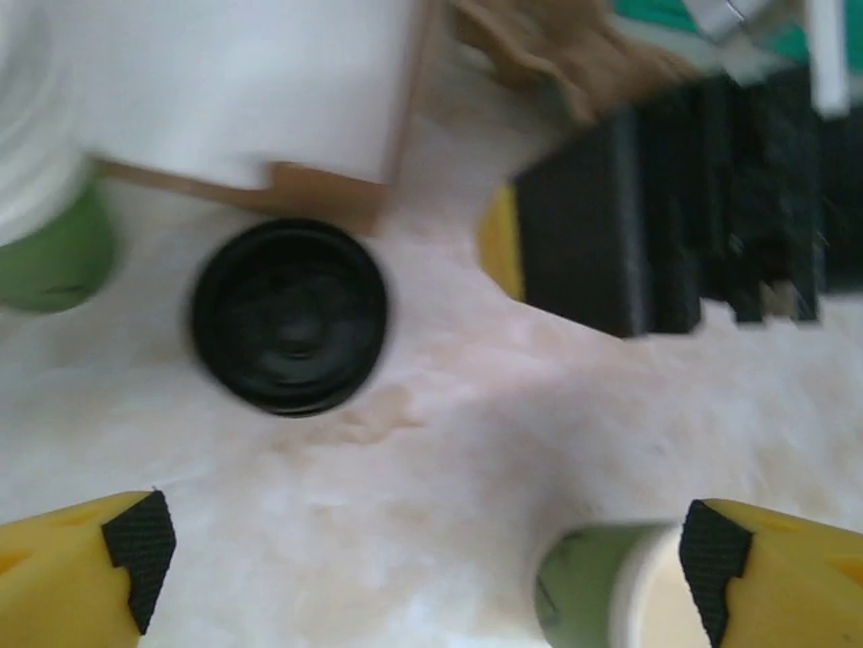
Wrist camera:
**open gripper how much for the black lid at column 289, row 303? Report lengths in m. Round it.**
roughly 0.09 meters

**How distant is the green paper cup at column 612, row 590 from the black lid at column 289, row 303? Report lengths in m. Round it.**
Roughly 0.18 meters in a straight line.

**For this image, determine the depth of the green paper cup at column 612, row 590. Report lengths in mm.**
It's about 187 millimeters away.

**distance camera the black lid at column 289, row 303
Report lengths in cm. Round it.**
Roughly 26 centimeters.

